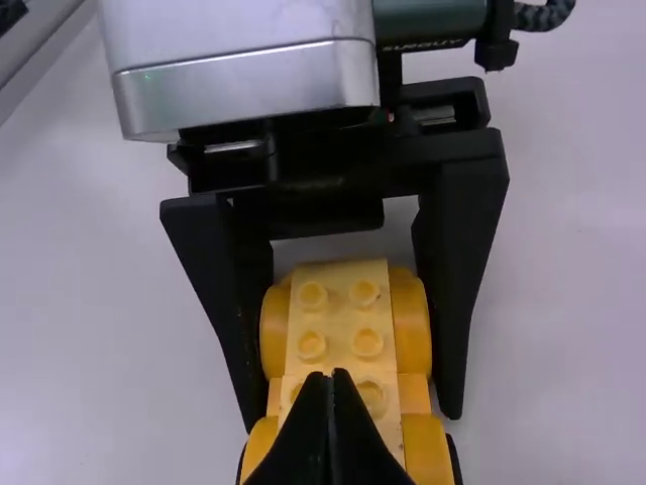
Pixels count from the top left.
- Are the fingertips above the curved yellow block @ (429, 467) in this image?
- Yes.
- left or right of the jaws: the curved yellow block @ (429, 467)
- I'm going with right.
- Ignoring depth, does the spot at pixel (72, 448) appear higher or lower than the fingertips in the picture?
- The spot at pixel (72, 448) is lower in the picture.
